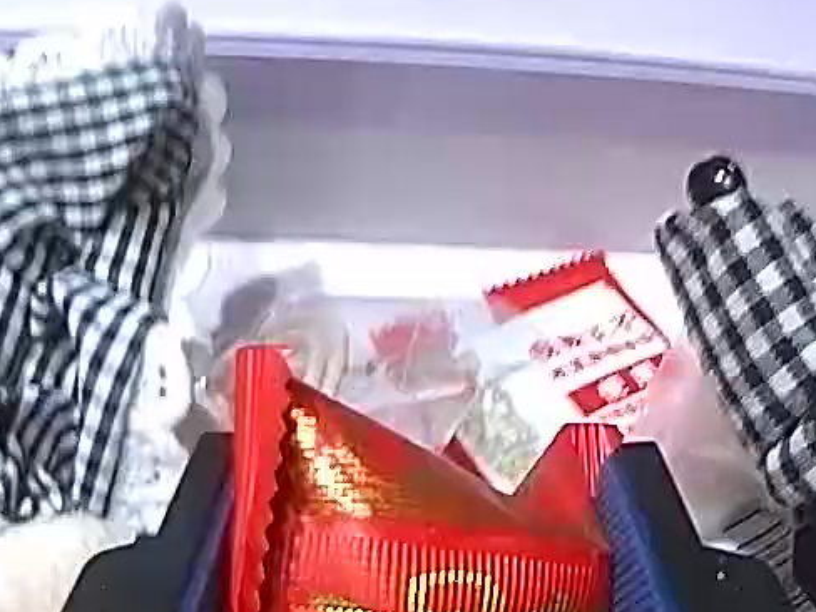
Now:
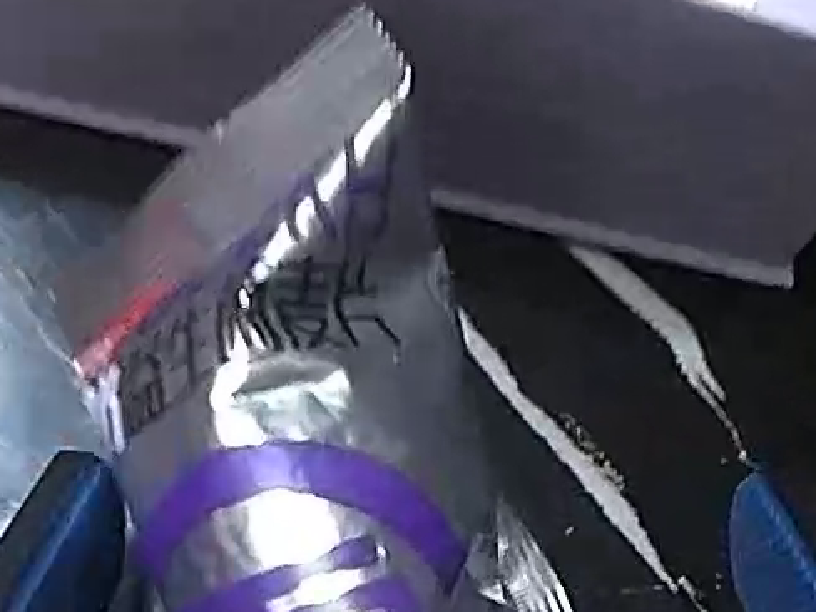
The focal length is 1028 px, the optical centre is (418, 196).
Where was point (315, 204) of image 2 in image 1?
out of view
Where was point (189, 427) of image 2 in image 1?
out of view
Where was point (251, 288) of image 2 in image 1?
out of view
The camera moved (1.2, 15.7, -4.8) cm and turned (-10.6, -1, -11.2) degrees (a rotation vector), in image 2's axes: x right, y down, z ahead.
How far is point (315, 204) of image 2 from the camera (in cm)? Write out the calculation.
Same point in image 1: out of view, so can't triangulate
Depth by eye ~ 11.2 cm
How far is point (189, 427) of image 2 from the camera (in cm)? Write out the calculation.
Same point in image 1: out of view, so can't triangulate
Depth by eye ~ 10.5 cm
